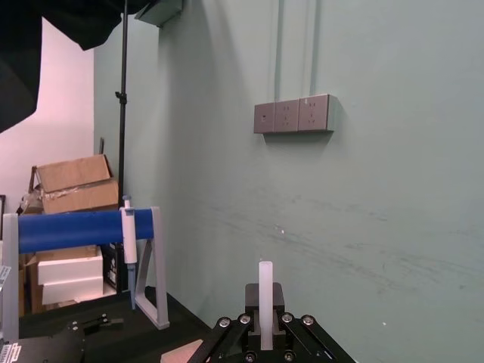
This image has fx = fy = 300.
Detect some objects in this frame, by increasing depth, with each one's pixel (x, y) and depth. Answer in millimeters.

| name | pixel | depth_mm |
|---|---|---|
| blue pipette stand | [23, 234] | 537 |
| wall power socket | [314, 111] | 737 |
| wall power socket | [286, 112] | 807 |
| wall power socket | [264, 113] | 872 |
| black cloth | [88, 23] | 1182 |
| white foam box | [57, 271] | 1549 |
| white foam box | [75, 290] | 1585 |
| brown cardboard box | [56, 176] | 1625 |
| brown cardboard box | [101, 195] | 1721 |
| brown cardboard box | [31, 209] | 1869 |

